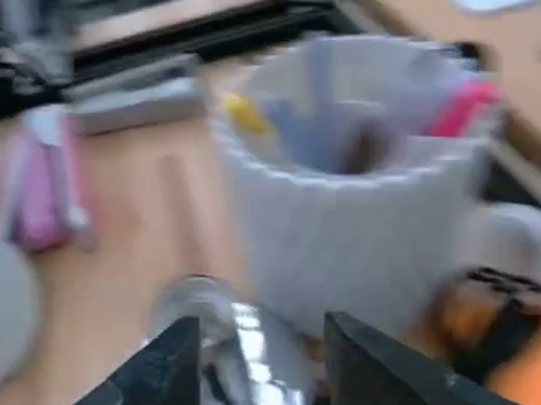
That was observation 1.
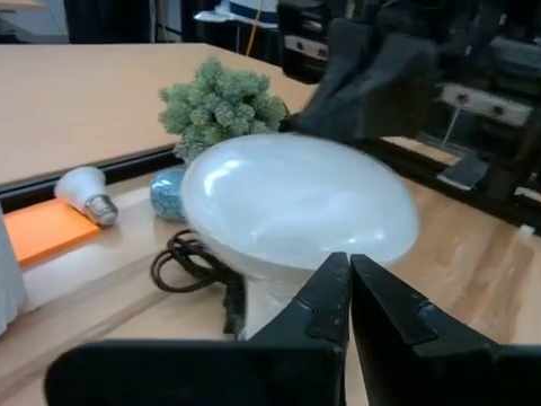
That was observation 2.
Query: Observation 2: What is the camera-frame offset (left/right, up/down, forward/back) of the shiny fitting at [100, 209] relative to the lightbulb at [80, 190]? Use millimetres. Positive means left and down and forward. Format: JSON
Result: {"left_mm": -22, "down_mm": 19, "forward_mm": -2}
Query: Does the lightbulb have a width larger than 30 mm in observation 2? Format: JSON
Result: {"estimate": true}
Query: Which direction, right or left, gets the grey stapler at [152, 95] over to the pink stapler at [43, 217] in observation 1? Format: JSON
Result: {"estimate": "left"}
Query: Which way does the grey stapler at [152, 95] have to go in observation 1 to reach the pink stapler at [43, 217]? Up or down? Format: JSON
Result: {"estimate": "down"}
